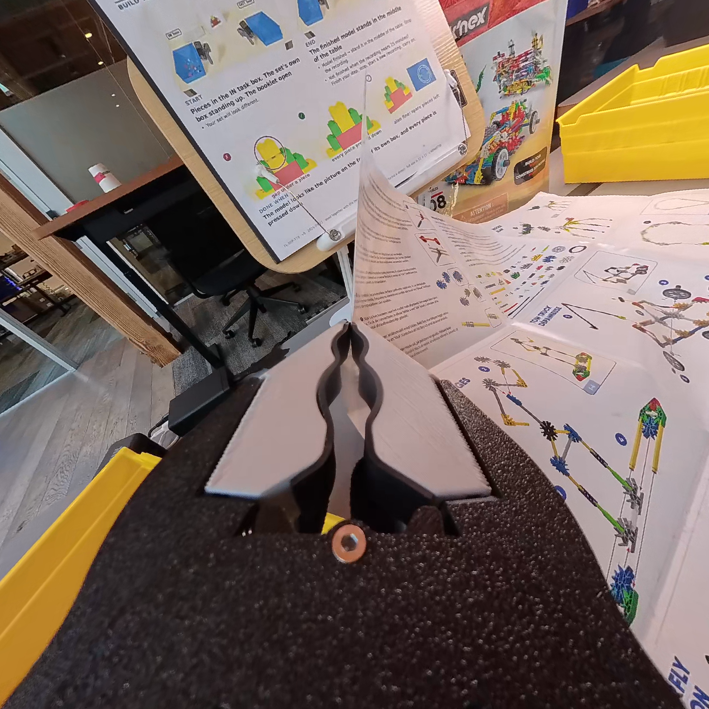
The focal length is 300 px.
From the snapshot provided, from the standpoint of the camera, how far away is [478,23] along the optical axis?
369 mm

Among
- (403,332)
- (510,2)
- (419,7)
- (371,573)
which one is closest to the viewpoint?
(371,573)

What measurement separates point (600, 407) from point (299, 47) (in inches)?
16.18

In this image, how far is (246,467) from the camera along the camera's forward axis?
6.9 centimetres

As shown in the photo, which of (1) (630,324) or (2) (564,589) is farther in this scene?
(1) (630,324)

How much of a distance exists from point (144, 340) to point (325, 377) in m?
2.549

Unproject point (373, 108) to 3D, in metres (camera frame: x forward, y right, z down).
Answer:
(0.318, 0.020, -0.263)

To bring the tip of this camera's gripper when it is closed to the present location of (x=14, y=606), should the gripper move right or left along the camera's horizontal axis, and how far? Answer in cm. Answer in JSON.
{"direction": "left", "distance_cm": 25.2}

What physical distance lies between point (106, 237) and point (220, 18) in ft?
4.416

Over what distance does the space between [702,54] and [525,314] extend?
1.858 feet

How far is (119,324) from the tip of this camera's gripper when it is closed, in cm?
248.1

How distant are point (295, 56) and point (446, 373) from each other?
0.335 metres

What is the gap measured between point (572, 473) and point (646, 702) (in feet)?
0.555

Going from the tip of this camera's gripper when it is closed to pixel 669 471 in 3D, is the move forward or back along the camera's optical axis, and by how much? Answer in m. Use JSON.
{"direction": "forward", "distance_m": 0.042}

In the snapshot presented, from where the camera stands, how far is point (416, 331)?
18.4 centimetres

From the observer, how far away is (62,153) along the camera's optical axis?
247.0cm

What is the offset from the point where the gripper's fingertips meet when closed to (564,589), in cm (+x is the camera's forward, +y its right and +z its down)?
(-10.3, 3.5, 5.4)

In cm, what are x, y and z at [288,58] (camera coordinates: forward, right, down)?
(28.5, -6.3, -28.4)

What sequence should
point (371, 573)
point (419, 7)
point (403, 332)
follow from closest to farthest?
point (371, 573) → point (403, 332) → point (419, 7)

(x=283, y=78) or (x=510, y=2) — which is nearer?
(x=283, y=78)

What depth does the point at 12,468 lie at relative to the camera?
206.3 cm

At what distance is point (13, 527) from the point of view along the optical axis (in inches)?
62.05

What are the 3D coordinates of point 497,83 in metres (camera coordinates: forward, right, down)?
(0.412, 0.198, -0.375)

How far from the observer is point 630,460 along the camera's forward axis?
196 mm

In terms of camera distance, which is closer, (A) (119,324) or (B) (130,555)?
(B) (130,555)

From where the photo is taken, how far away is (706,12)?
61.1cm

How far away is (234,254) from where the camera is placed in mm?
2086
